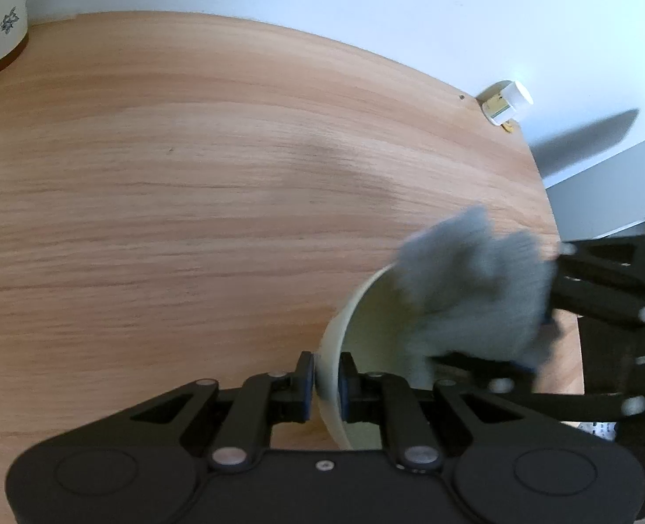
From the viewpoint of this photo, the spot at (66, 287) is 5.3 in away.
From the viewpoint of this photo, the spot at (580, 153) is 19.1 in away.
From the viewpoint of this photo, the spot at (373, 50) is 12.0 in away.
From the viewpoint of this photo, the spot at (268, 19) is 9.8 in away.
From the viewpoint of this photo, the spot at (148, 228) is 6.5 in away.
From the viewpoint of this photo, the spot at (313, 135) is 9.3 in away.
